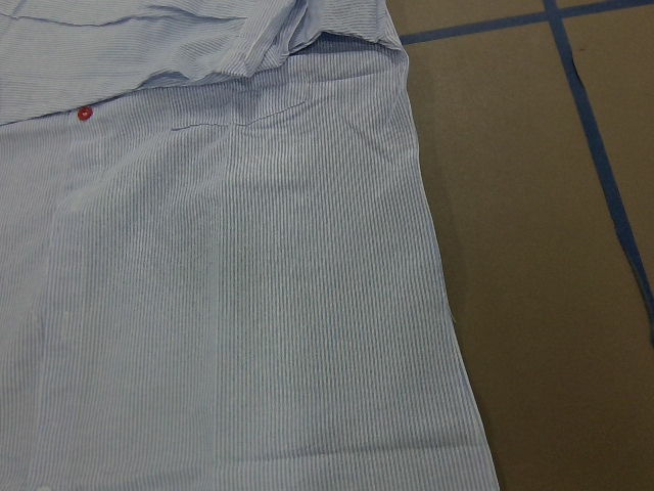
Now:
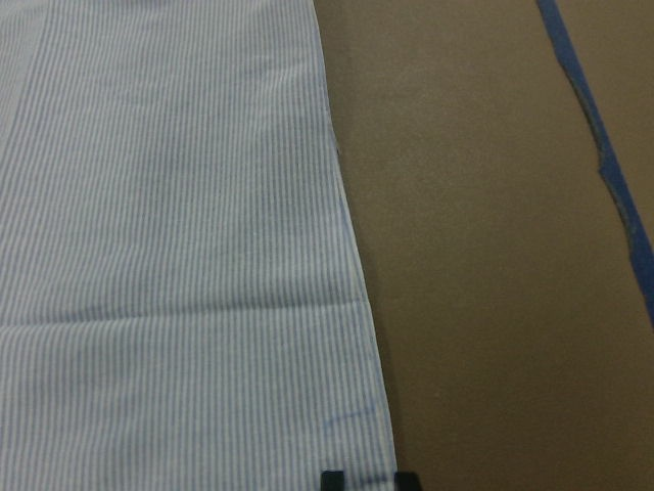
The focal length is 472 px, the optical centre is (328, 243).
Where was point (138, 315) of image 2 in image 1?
[332, 453]
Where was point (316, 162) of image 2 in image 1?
[440, 333]
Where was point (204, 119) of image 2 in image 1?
[353, 294]
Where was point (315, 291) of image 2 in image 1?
[450, 436]
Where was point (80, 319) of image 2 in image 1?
[293, 456]
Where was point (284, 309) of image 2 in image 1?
[430, 449]
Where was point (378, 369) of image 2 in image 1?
out of view
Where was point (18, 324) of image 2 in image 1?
[254, 460]
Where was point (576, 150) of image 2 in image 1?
[632, 321]
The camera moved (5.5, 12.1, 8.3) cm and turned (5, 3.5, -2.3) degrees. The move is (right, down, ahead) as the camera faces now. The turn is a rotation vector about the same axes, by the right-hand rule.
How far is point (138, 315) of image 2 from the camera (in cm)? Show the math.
In image 1: (332, 453)
Lens distortion: small
Corrected for the turn = (332, 453) rotated by (-5, -3.5, 2.3) degrees = (293, 504)
Shift in y = 504 − 315 = 189 px
Pixels from centre = 504 − 243 = 261 px
Depth = (focal length × move down − pixels from centre × move ahead) ÷ shift = (472 × 12.1 − 261 × 8.3) ÷ 189 = (5711.2 − 2166.3) ÷ 189 = 3544.9 ÷ 189 = 18.8 cm
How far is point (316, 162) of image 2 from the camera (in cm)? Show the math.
In image 1: (440, 333)
Lens distortion: small
Corrected for the turn = (440, 333) rotated by (-5, -3.5, 2.3) degrees = (407, 379)
Shift in y = 379 − 162 = 217 px
Pixels from centre = 379 − 243 = 136 px
Depth = (focal length × move down − pixels from centre × move ahead) ÷ shift = (472 × 12.1 − 136 × 8.3) ÷ 217 = (5711.2 − 1128.8) ÷ 217 = 4582.4 ÷ 217 = 21.1 cm
